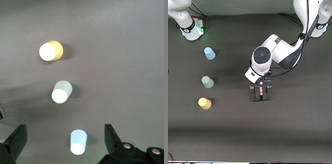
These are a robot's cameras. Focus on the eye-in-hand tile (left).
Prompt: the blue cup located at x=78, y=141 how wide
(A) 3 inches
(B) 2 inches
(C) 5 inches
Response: (A) 3 inches

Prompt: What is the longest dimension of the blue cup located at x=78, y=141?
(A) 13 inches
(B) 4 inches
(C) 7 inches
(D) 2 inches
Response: (B) 4 inches

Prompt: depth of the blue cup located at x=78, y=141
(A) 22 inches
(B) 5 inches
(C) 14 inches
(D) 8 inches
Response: (A) 22 inches

